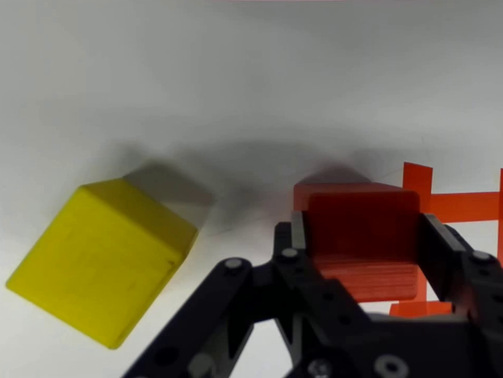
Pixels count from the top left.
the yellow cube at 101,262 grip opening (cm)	4.8
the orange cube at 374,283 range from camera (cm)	15.9
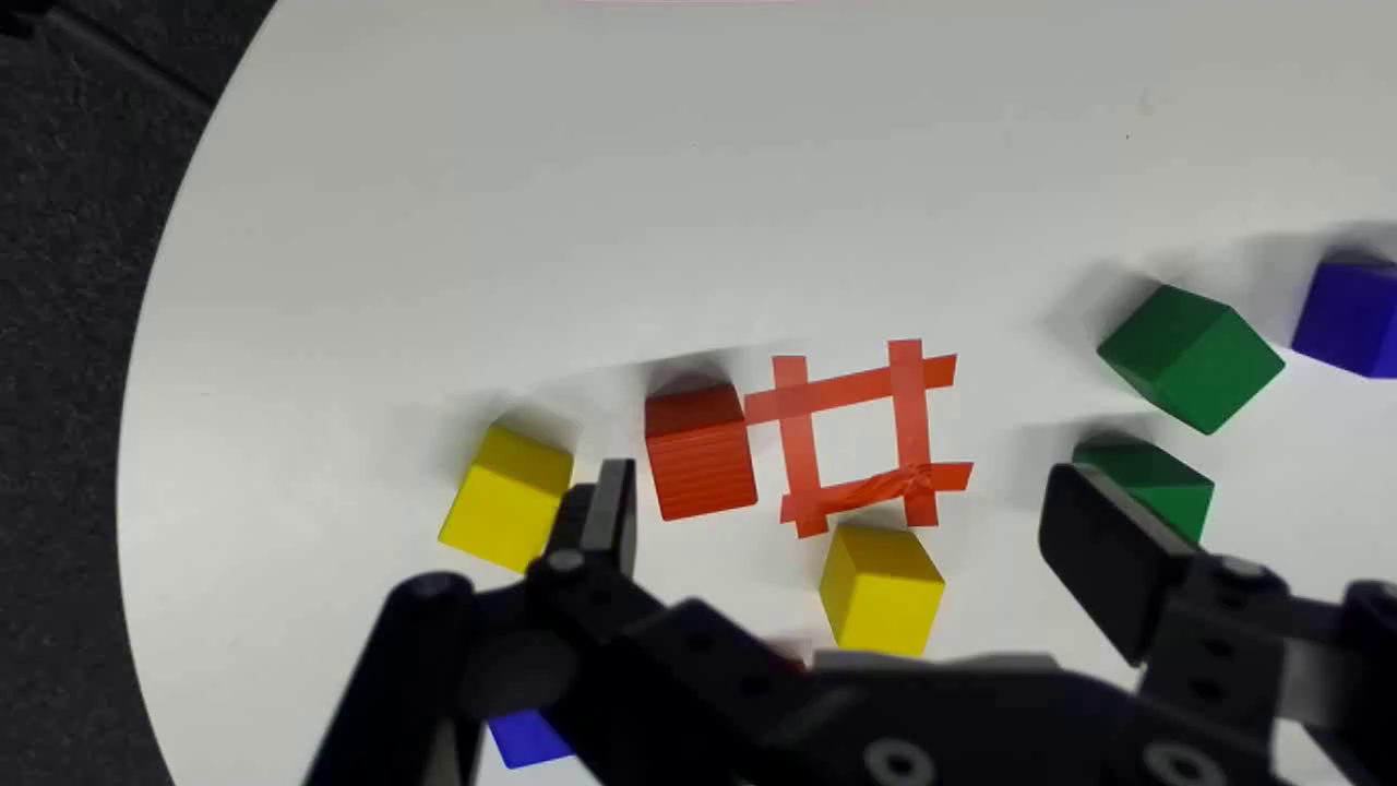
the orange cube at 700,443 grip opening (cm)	4.8
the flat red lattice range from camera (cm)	42.3
